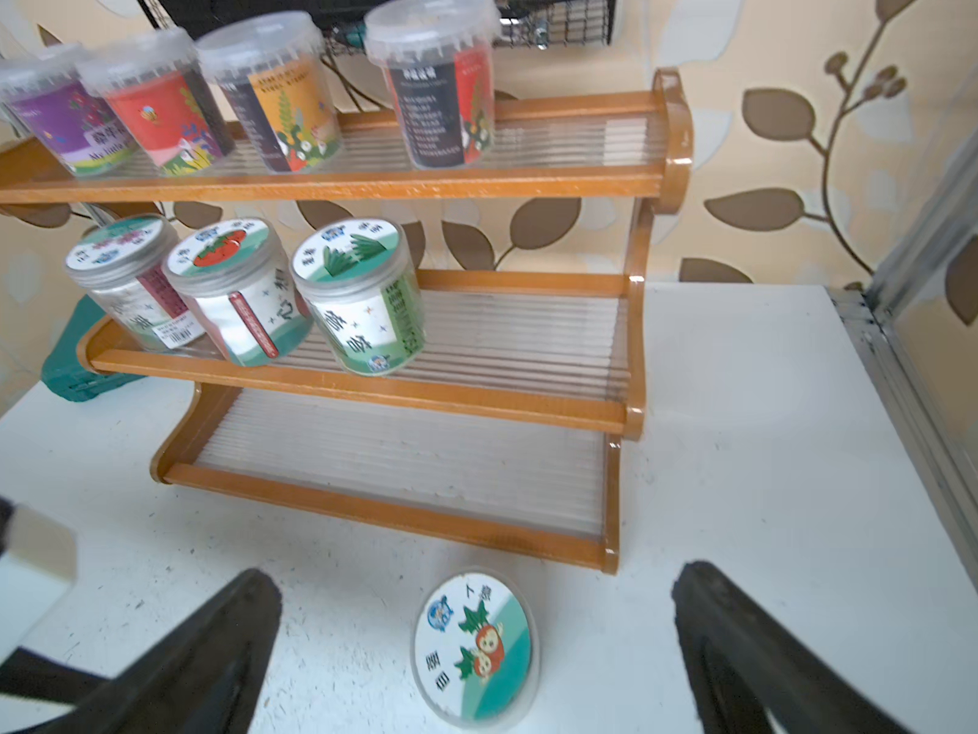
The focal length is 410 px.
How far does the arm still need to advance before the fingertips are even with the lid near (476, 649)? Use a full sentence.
The fingertips would come level with the lid near (476, 649) after a forward move of 9.5 centimetres.
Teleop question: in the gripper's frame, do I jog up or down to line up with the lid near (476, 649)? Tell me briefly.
It's down in the gripper's frame.
